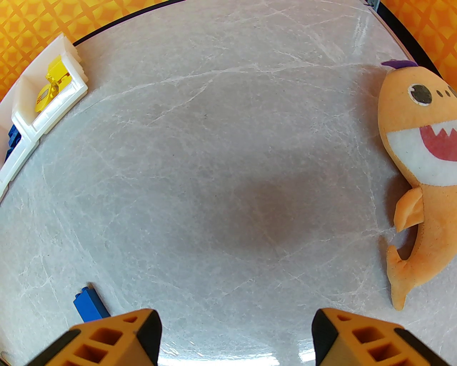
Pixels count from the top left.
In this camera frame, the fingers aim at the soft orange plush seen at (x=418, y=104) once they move up.
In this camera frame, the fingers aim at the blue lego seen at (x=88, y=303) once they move down.
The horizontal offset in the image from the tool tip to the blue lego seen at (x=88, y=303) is one hundred fifty-six millimetres to the left.
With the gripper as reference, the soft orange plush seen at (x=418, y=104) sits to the right.
